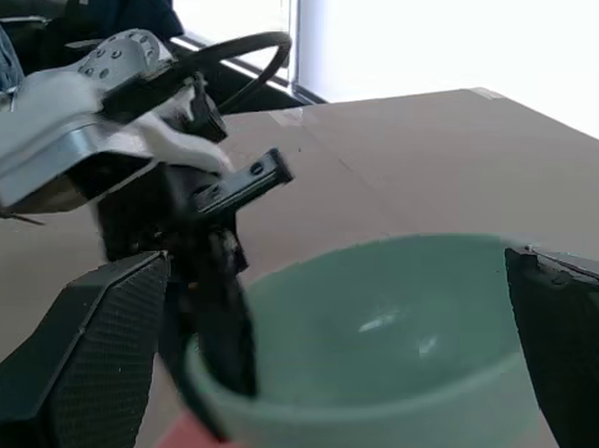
Q1. If you measured straight from the spot at (x=63, y=138) to the spot at (x=217, y=152) with a ruler, what would you get (centimeters)?
A1. 8.3 cm or so.

Q2. Give the depth of the spot at (x=199, y=348) relative to the camera. (Unit: centimeters)
A2. Somewhere near 19.0 cm.

Q3. Tell me the distance from the viewpoint to the spot at (x=568, y=138). (Unit: centimeters)
A3. It's roughly 69.1 cm from the lens.

Q4. I want to know how far the spot at (x=63, y=138) is from the camera. (Unit: centimeters)
A4. Estimated at 14.9 cm.

